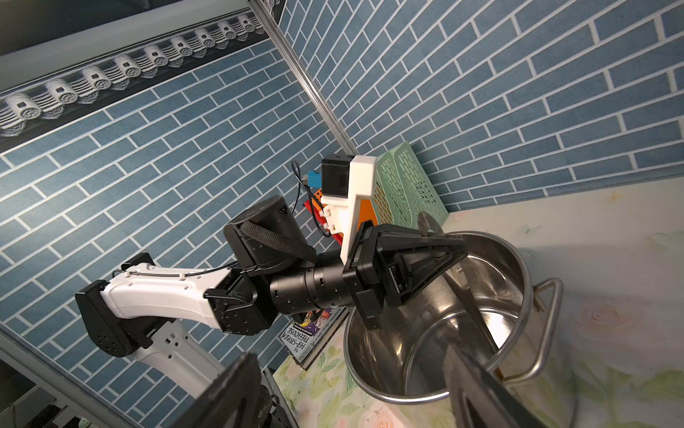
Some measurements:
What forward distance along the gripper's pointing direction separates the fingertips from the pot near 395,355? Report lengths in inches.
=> 8.8
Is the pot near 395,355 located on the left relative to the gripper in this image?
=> No.
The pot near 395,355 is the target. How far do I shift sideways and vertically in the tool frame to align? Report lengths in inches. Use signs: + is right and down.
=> (3.4, 12.0)
